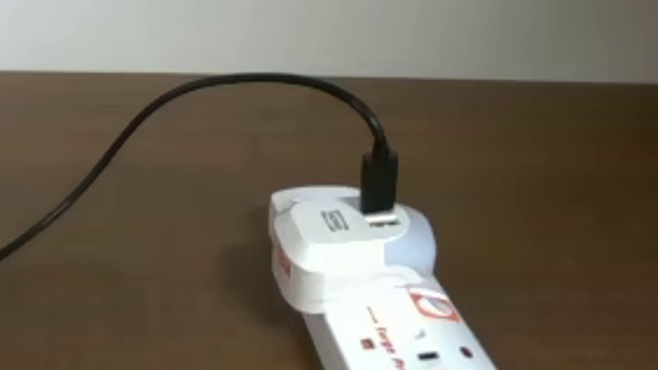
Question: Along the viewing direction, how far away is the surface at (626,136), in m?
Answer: Roughly 0.606 meters.

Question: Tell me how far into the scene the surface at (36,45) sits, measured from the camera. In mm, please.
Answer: Roughly 576 millimeters.

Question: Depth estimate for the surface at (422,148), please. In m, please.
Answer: Roughly 0.549 meters.

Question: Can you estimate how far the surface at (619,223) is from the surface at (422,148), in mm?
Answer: Roughly 133 millimeters.

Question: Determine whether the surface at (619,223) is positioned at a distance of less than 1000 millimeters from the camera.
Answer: Yes.

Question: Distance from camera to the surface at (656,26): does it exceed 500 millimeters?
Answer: Yes.

